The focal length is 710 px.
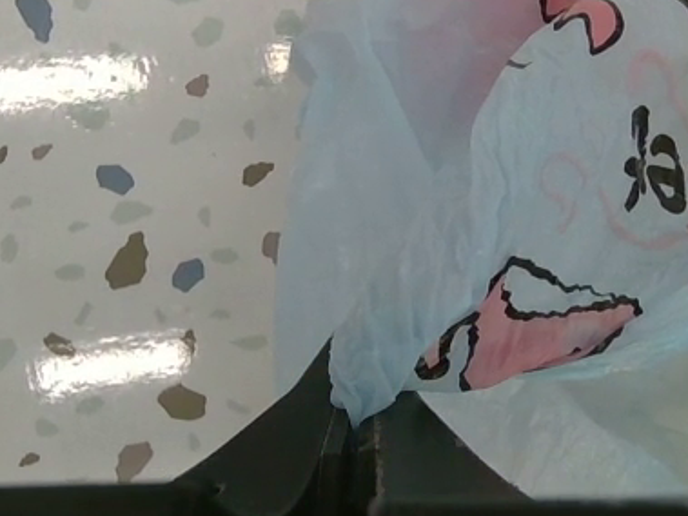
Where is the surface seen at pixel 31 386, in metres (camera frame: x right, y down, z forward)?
(-0.133, 0.054, 0.316)

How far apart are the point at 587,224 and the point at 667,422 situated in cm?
17.9

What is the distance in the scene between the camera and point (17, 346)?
0.313 metres

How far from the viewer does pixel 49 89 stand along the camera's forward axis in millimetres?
301

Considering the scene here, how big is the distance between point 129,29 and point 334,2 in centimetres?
8.8

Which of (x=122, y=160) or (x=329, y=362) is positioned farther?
(x=122, y=160)

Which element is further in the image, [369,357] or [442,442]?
[369,357]

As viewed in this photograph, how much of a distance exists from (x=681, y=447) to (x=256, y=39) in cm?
24.7

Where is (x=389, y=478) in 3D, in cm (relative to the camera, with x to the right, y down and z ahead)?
(0.5, 2.3, 7.5)

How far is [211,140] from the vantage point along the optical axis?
0.312 metres

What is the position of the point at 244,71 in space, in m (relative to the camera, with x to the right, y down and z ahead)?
(-0.043, -0.081, 0.309)

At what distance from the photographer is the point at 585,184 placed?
15.0 cm

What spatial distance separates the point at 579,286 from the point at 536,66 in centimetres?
5.4

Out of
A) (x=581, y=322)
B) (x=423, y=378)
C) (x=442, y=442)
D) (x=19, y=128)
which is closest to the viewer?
(x=442, y=442)

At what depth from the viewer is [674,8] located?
194 millimetres

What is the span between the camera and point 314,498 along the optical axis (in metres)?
0.070

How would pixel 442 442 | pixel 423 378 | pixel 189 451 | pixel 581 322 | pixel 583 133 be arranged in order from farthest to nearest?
pixel 189 451, pixel 583 133, pixel 581 322, pixel 423 378, pixel 442 442

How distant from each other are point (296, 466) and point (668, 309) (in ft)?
0.296

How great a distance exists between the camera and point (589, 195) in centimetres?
14.9

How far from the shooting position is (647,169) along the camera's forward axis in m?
0.165

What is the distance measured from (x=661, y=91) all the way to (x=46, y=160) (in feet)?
0.797

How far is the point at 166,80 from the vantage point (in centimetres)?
30.6
